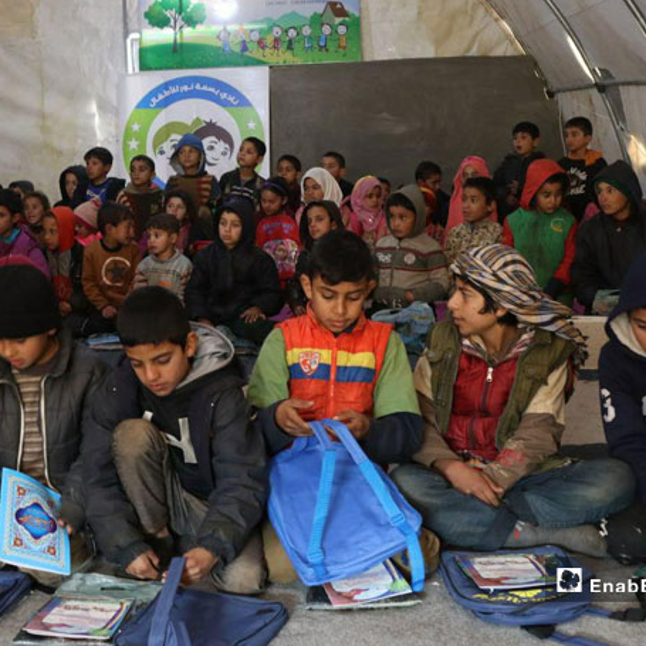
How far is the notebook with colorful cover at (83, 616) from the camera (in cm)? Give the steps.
Endpoints: (22, 631), (131, 604)
True span ≈ 31.3 cm
Span in pixels = sqrt((131 - 22)^2 + (631 - 604)^2) = 112 px
Focal length ≈ 940 px
Distance from the camera = focal length * true span / span in pixels = 940 * 31.3 / 112 = 262.7 cm
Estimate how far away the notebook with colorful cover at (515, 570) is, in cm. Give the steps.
Endpoints: (466, 574), (547, 569)
True span ≈ 23.9 cm
Span in pixels = sqrt((547 - 466)^2 + (574 - 569)^2) = 81 px
Distance from the camera = focal length * true span / span in pixels = 940 * 23.9 / 81 = 277.4 cm
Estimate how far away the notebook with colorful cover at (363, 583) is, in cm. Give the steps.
Endpoints: (331, 604), (402, 575)
True span ≈ 22.4 cm
Span in pixels = sqrt((402 - 331)^2 + (604 - 575)^2) = 77 px
Distance from the camera = focal length * true span / span in pixels = 940 * 22.4 / 77 = 273.5 cm
